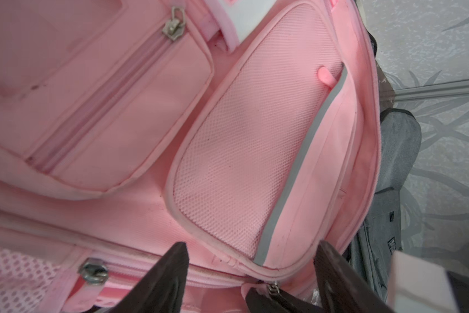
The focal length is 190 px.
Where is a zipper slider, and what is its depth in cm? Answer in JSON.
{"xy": [173, 29], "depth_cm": 10.4}
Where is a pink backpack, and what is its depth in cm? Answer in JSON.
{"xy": [183, 109], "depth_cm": 11.5}
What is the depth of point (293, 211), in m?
0.16
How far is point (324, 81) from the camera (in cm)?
18.5
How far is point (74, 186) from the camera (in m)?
0.09
